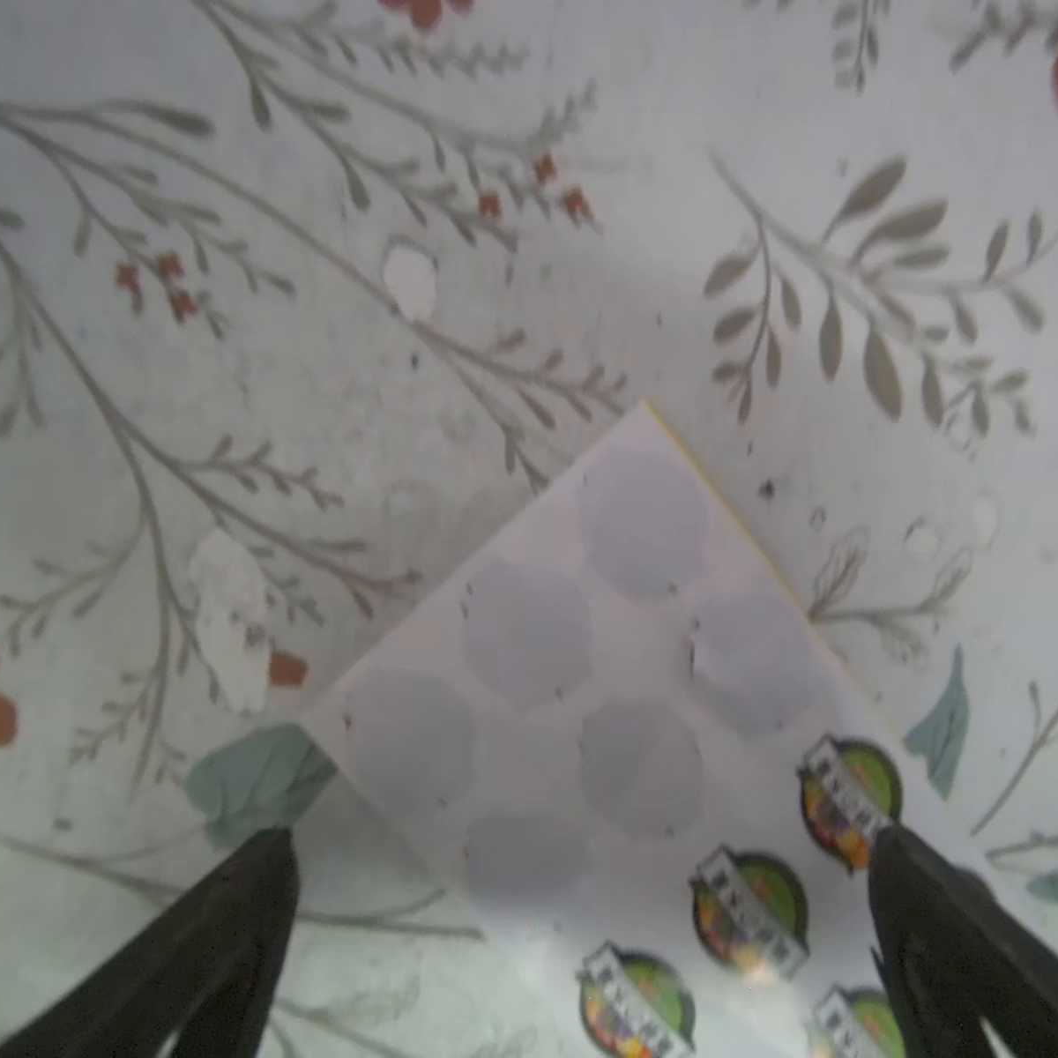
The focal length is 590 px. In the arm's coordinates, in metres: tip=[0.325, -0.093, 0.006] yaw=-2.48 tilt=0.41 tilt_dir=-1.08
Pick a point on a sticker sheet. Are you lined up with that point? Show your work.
Sticker sheet: at (526, 640)
Where the gripper would land: (596, 847)
Offset right in the image ≈ -0.011 m
Offset up in the image ≈ 0.033 m
Image right, in the arm's axes = (cos(yaw), sin(yaw)) = (cos(-2.48), sin(-2.48)) = (-0.789, -0.614)
Image up, in the arm's axes = (-sin(yaw), cos(yaw)) = (0.614, -0.789)
Move = offset right × image right + offset up × image up = -0.011 × (-0.789, -0.614) + 0.033 × (0.614, -0.789) = (0.029, -0.019) m
Target = tip + move = (0.325, -0.093) + (0.029, -0.019) = (0.354, -0.112) m
Length of the move = √(0.029² + (-0.019)²) = 0.035 m
Lined up (within 0.02 m)? 0.035 ≥ 0.02, so no
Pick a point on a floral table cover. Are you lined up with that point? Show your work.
Floral table cover: at (160, 274)
Where the gripper would land: (596, 847)
Offset right in the image ≈ -0.065 m
Offset up in the image ≈ 0.086 m
Image right, in the arm's axes = (cos(yaw), sin(yaw)) = (cos(-2.48), sin(-2.48)) = (-0.789, -0.614)
Image up, in the arm's axes = (-sin(yaw), cos(yaw)) = (0.614, -0.789)
Move = offset right × image right + offset up × image up = -0.065 × (-0.789, -0.614) + 0.086 × (0.614, -0.789) = (0.104, -0.028) m
Target = tip + move = (0.325, -0.093) + (0.104, -0.028) = (0.429, -0.121) m
Length of the move = √(0.104² + (-0.028)²) = 0.108 m
Lined up (within 0.02 m)? 0.108 ≥ 0.02, so no
